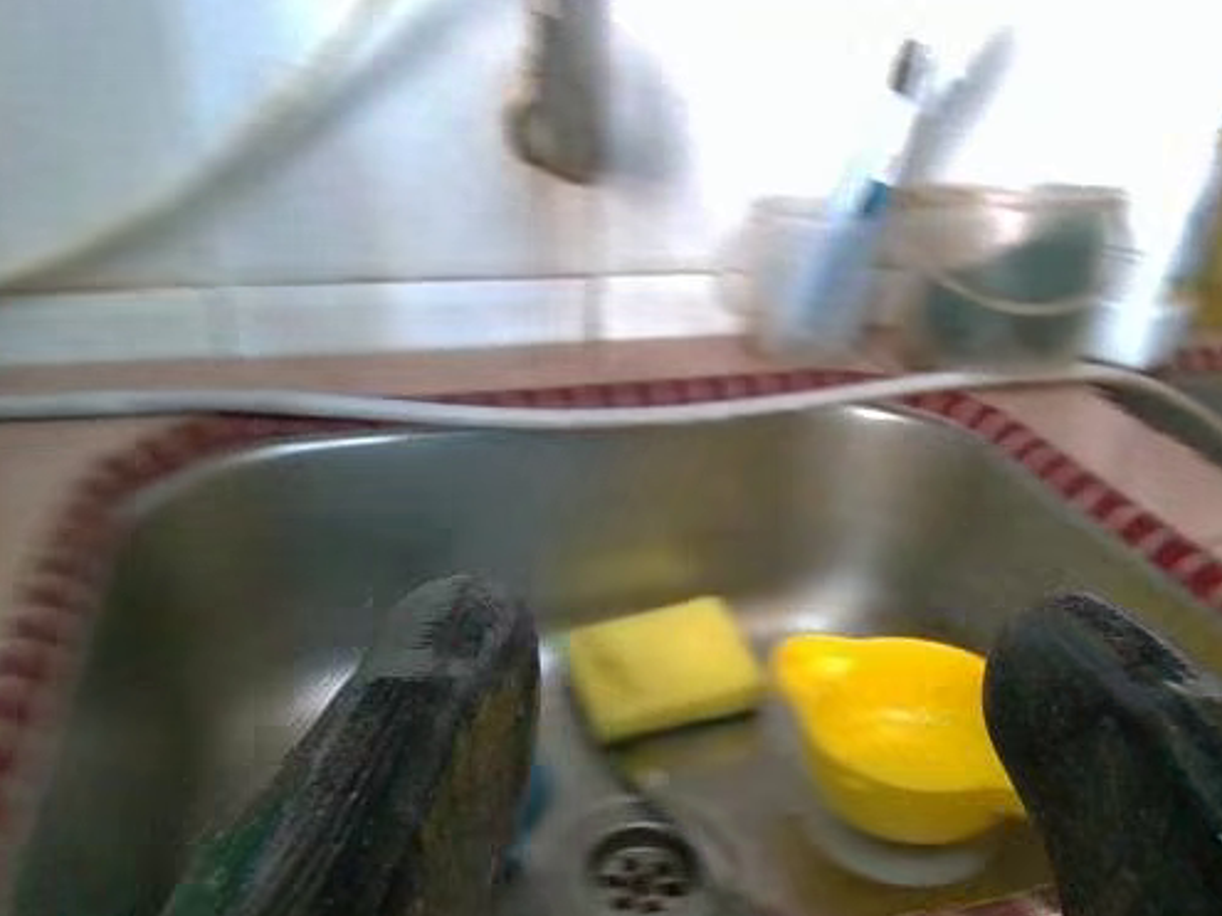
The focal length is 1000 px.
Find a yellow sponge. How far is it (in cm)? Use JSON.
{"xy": [662, 662], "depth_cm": 51.4}
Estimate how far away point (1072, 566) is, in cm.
43.7
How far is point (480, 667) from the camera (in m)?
0.081
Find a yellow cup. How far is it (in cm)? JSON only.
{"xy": [899, 734], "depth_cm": 45.4}
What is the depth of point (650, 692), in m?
0.502
